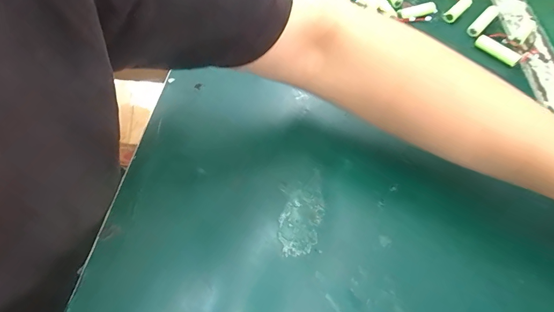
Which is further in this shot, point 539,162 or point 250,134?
point 250,134

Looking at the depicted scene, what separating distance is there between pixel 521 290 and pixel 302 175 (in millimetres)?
184

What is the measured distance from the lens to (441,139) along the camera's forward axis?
0.291 metres

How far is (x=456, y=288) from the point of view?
0.282 meters

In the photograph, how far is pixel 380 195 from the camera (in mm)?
328

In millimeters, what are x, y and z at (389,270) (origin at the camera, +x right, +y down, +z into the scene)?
(85, 86, 287)

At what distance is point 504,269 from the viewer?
0.296m

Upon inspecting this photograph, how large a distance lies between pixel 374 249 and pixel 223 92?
8.42 inches

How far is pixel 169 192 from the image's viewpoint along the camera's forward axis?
0.311 metres

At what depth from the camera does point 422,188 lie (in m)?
0.331

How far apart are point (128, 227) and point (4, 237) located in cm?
8.2

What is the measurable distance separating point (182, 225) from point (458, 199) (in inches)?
9.26

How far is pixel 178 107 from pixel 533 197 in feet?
1.094

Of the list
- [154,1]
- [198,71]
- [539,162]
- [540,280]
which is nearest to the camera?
[154,1]

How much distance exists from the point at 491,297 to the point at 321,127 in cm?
19.7

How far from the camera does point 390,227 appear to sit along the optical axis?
1.015 ft

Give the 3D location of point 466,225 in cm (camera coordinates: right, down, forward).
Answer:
(15.6, 5.7, 31.4)

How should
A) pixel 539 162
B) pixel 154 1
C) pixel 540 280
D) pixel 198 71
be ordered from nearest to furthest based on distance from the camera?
pixel 154 1
pixel 539 162
pixel 540 280
pixel 198 71

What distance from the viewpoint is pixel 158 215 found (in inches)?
11.73

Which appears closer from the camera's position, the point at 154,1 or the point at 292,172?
the point at 154,1

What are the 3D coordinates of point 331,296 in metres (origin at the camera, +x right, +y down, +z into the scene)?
(0.039, 0.101, 0.272)

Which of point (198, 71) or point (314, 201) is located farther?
point (198, 71)

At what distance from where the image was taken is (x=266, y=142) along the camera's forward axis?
357mm
